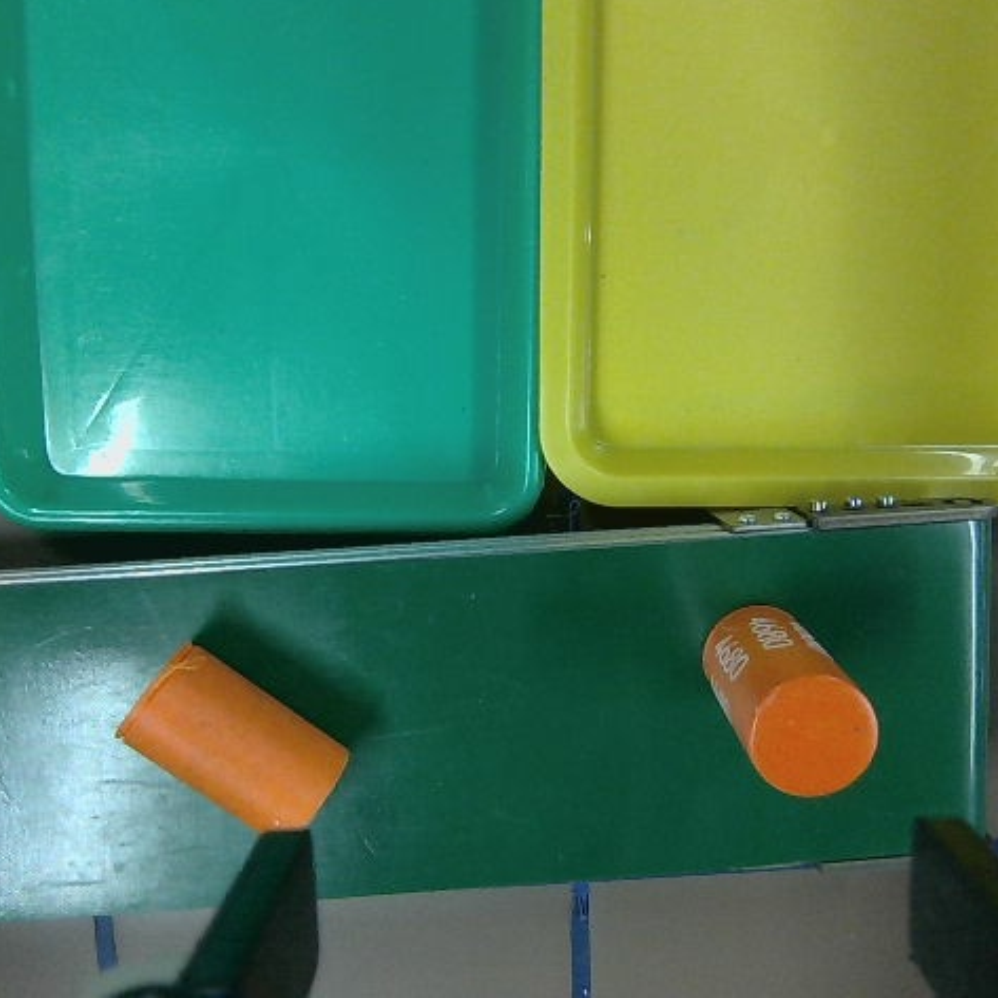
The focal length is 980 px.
How much more forward travel do the fingers need to be level with the green tray near (250, 207)?
1: 93 mm 2: 302 mm 3: 167 mm 4: 51 mm
Answer: 2
What is the forward (approach-axis) distance from the jaw tips to the yellow tray near (840, 207)?
1: 314 mm 2: 198 mm 3: 125 mm
Answer: 1
lateral offset of the yellow tray near (840, 207) from the gripper fingers?
1: 129 mm left 2: 129 mm right
Answer: 2
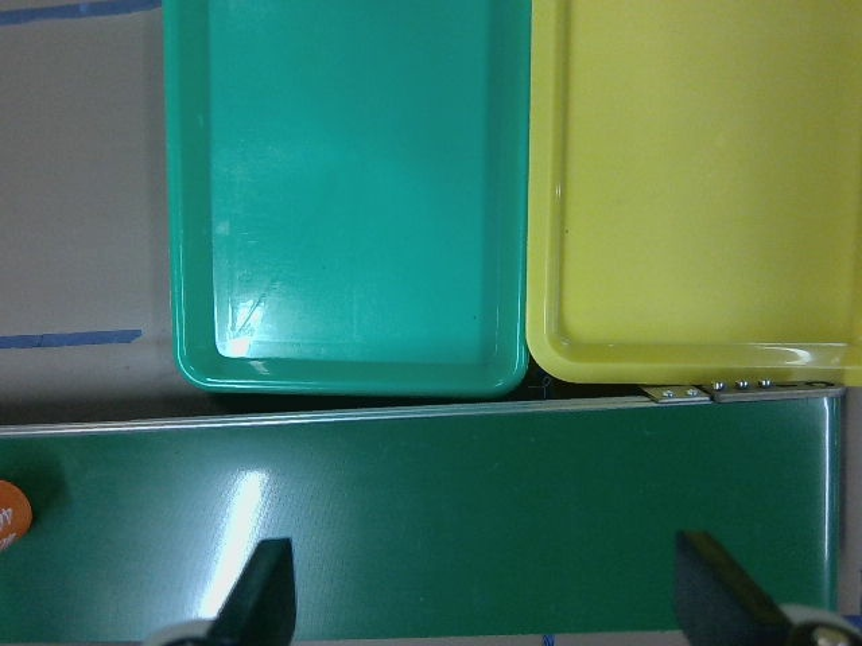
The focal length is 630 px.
How much more forward travel do the fingers need to be level with the yellow tray near (695, 127)?
1: 628 mm 2: 292 mm
Answer: 2
What is the forward (approach-axis) distance from the jaw tips to the green tray near (348, 133)?
1: 211 mm 2: 441 mm 3: 305 mm 4: 638 mm
Answer: 3
lateral offset of the yellow tray near (695, 127) from the gripper fingers?
1: 168 mm right 2: 168 mm left
Answer: 1
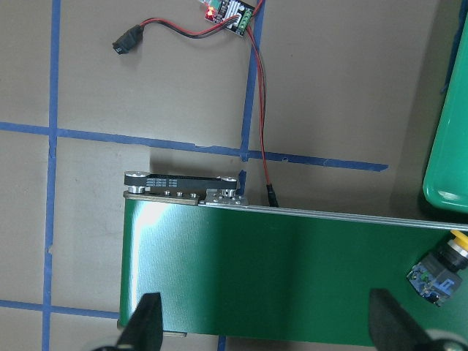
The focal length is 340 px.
How much more forward travel do the fingers need to be level with the green tray near (446, 180)?
1: 277 mm 2: 86 mm 3: 155 mm
Answer: 1
lateral offset of the green tray near (446, 180) from the gripper fingers?
1: 253 mm left 2: 253 mm right
Answer: 2
